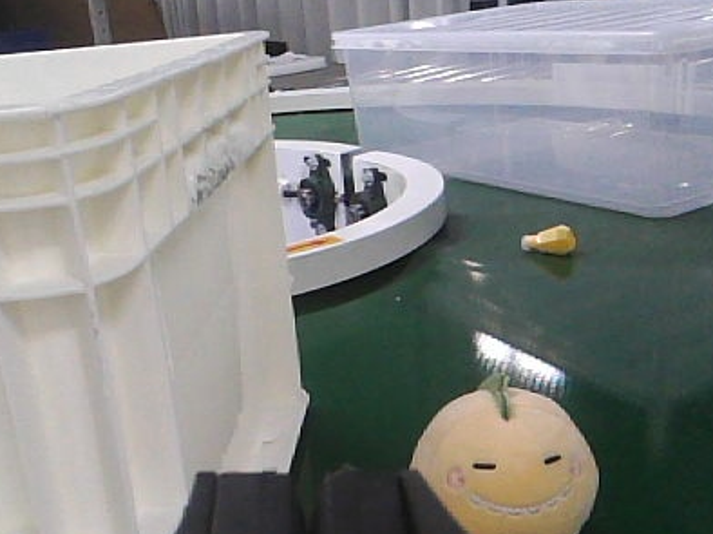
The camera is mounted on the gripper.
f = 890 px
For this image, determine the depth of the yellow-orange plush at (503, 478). about 34.5 cm
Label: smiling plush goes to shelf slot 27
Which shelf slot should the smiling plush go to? Slot 27
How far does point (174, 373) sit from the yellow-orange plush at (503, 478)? about 13.1 cm
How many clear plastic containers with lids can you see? There is one clear plastic container with a lid.
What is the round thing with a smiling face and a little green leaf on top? It is a soft plush toy that looks like a smiling fruit.
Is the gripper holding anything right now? No, the gripper doesn't appear to be holding anything.
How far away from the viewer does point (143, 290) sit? about 25.9 cm
